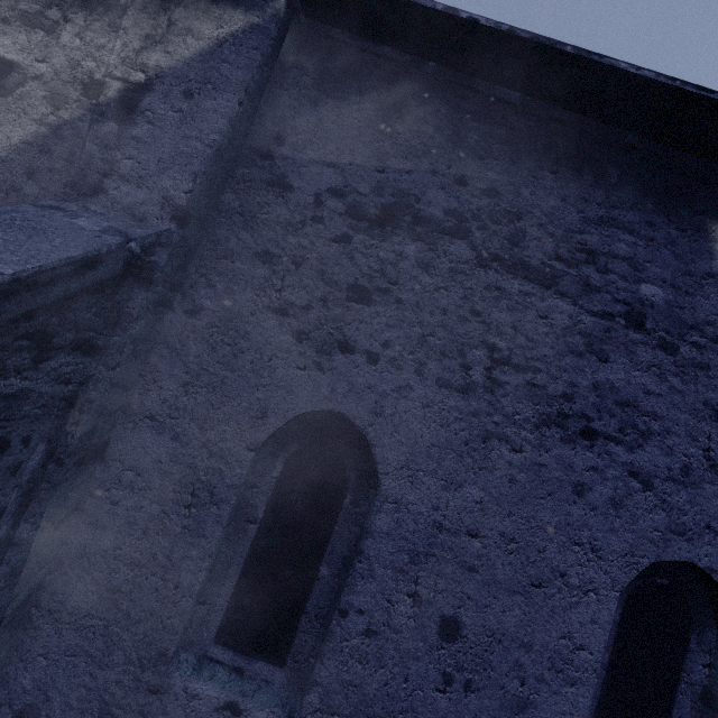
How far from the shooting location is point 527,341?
2873 mm

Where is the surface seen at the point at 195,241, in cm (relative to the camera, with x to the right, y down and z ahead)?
(-131, -94, 288)

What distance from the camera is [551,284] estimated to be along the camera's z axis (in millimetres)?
2932

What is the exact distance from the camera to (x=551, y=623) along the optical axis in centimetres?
262

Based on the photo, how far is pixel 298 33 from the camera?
318 centimetres

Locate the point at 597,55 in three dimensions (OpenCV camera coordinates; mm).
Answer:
(1686, -2146, 2539)

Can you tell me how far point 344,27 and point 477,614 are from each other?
16.1 feet

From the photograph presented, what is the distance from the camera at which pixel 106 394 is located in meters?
2.53

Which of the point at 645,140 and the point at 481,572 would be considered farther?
the point at 645,140

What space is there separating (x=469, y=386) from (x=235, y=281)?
6.75 ft

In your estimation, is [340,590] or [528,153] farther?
[528,153]

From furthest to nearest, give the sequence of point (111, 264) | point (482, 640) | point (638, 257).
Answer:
point (638, 257) → point (482, 640) → point (111, 264)

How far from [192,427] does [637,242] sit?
3903mm

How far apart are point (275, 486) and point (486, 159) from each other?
3.25 meters

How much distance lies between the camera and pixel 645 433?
279 centimetres

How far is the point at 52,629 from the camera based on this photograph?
2578mm

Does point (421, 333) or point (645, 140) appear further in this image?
point (645, 140)

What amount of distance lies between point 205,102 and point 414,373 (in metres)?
2.59

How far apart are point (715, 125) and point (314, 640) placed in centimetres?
495

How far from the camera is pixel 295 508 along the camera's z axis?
2889mm

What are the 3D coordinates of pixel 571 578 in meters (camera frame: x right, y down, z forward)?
(1.58, 1.63, 2.66)

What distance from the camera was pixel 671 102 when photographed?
2.64m

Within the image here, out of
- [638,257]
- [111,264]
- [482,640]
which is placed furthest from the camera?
[638,257]
